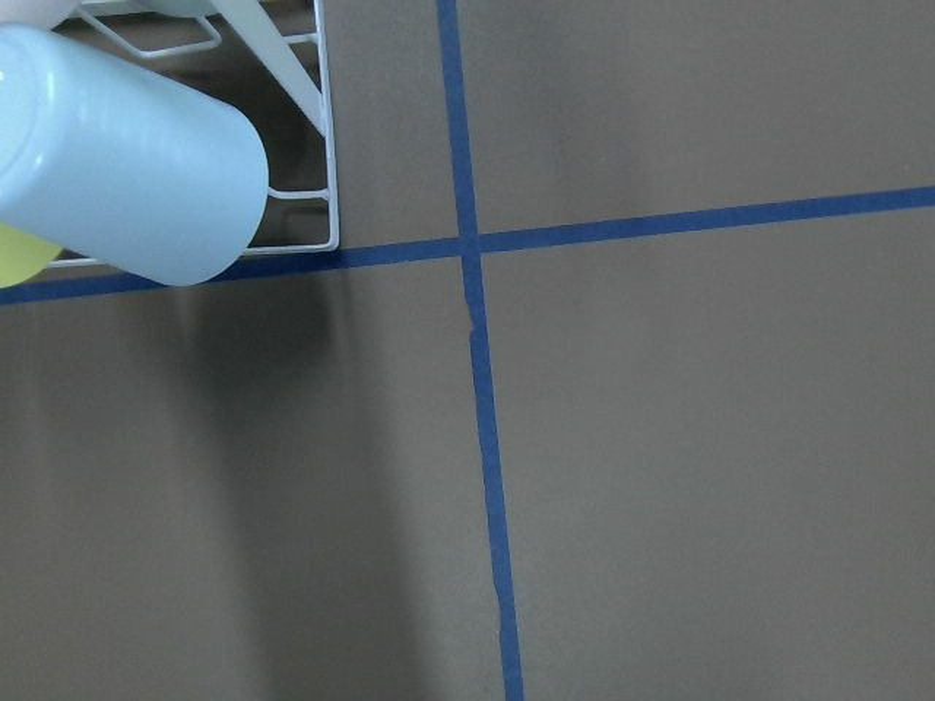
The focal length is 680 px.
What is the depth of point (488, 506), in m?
0.351
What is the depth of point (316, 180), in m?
0.345
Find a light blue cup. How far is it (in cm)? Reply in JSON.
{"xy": [126, 177], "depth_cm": 20.5}
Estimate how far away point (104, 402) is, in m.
0.352
